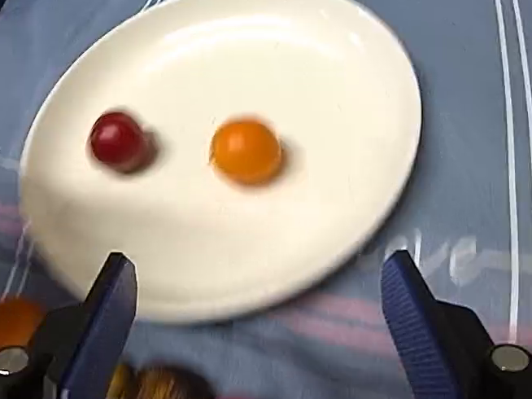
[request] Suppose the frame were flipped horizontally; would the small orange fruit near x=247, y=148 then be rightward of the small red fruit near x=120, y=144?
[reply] no
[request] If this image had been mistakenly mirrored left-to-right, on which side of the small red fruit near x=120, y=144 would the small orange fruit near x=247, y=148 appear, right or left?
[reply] left
